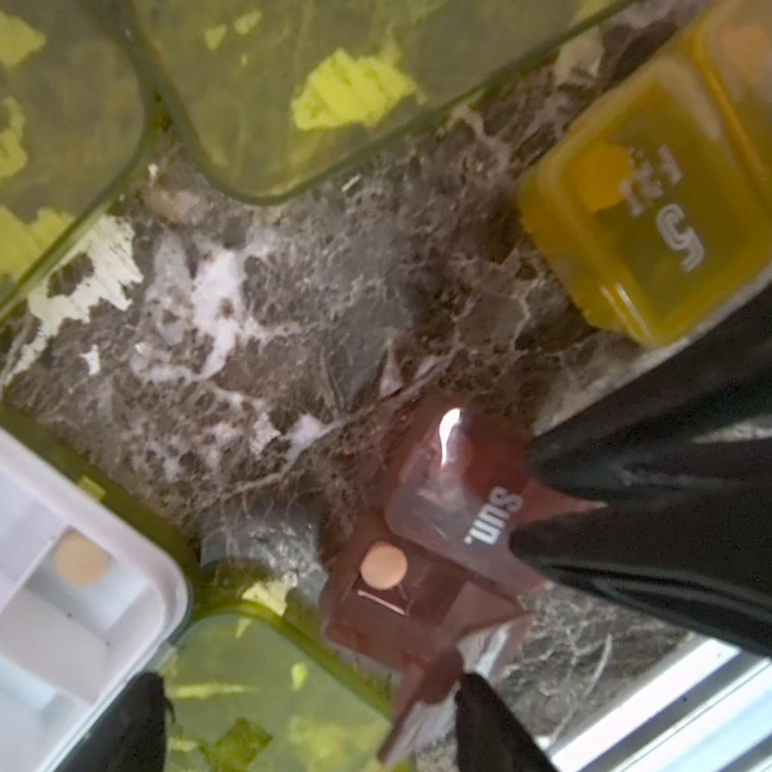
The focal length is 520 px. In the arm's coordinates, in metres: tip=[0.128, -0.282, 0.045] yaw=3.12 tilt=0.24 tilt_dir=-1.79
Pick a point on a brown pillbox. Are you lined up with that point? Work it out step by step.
Brown pillbox: pixel (387, 585)
Going straight down, the gripper lands at: (301, 581)
Error right in the image ≈ 0.018 m
Error up in the image ≈ 0.011 m
Image right, in the arm's axes = (cos(yaw), sin(yaw)) = (cos(3.12), sin(3.12)) = (-1.000, 0.022)
Image up, in the arm's axes = (-sin(yaw), cos(yaw)) = (-0.022, -1.000)
Move = error right × image right + error up × image up = 0.018 × (-1.000, 0.022) + 0.011 × (-0.022, -1.000) = (-0.018, -0.011) m
New position = tip + move = (0.128, -0.282) + (-0.018, -0.011) = (0.110, -0.293) m
Distance to move = √((-0.018)² + (-0.011)²) = 0.021 m
Lined up (within 0.02 m)? 0.021 ≥ 0.02, so no
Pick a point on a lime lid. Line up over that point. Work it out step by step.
Lime lid: pixel (275, 755)
Going straight down, the gripper lands at: (301, 581)
Error right in the image ≈ -0.007 m
Error up in the image ≈ -0.050 m
Image right, in the arm's axes = (cos(yaw), sin(yaw)) = (cos(3.12), sin(3.12)) = (-1.000, 0.022)
Image up, in the arm's axes = (-sin(yaw), cos(yaw)) = (-0.022, -1.000)
Move = error right × image right + error up × image up = -0.007 × (-1.000, 0.022) + (-0.050) × (-0.022, -1.000) = (0.008, 0.050) m
New position = tip + move = (0.128, -0.282) + (0.008, 0.050) = (0.136, -0.232) m
Distance to move = √(0.008² + 0.050²) = 0.051 m
Lined up before moving (within 0.02 m)? 0.051 ≥ 0.02, so no
